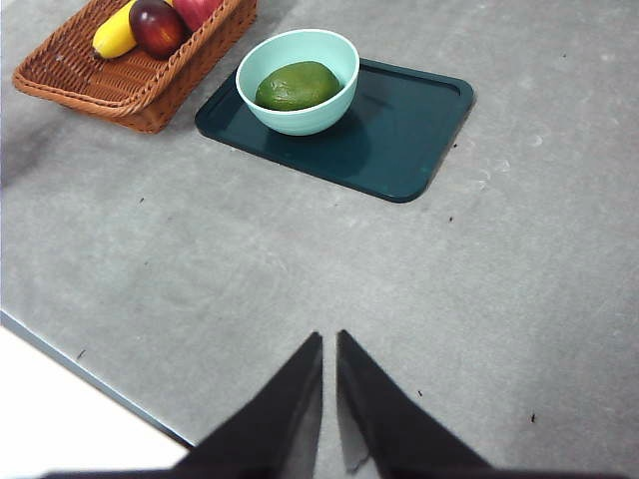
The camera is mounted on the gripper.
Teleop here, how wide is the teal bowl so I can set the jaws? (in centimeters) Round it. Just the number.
12
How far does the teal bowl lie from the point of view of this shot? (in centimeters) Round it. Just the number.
42
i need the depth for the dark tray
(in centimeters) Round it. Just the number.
44
